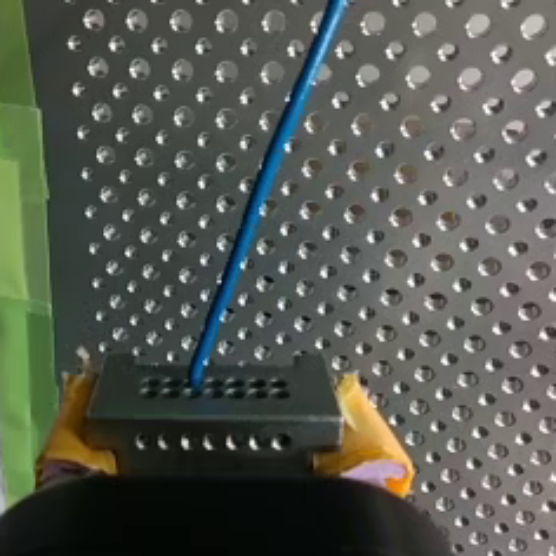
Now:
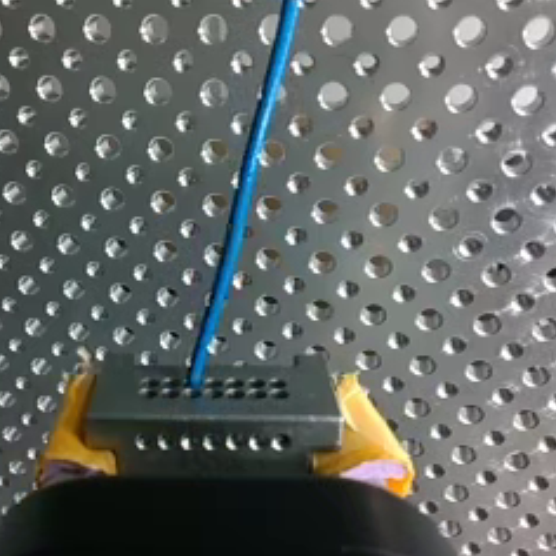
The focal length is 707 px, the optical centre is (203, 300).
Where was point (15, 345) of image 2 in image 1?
[170, 324]
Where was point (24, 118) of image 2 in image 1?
[201, 141]
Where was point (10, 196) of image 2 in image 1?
[181, 203]
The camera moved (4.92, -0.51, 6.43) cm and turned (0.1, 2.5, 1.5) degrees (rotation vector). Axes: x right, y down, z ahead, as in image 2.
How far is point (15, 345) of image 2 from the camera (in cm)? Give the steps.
Match in image 1: (170, 324)
Lens distortion: small
Without the rotation = (170, 324) rotated by (-0.1, -2.5, -1.5) degrees = (140, 327)
Disparity in x = 140 - 15 = 125 px
Pixels from centre = 140 - 203 = -63 px
Depth = (focal length * move right - pixels from centre * move ahead) / disparity = (707 * 4.92 - (-63) * 6.43) / 125 = (3478.44 - (-405.09)) / 125 = 3883.53 / 125 = 31.1 cm
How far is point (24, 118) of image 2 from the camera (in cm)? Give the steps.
Match in image 1: (201, 141)
Lens distortion: small
Without the rotation = (201, 141) rotated by (-0.1, -2.5, -1.5) degrees = (166, 143)
Disparity in x = 166 - 24 = 142 px
Pixels from centre = 166 - 203 = -37 px
Depth = (focal length * move right - pixels from centre * move ahead) / disparity = (707 * 4.92 - (-37) * 6.43) / 142 = (3478.44 - (-237.91)) / 142 = 3716.35 / 142 = 26.2 cm
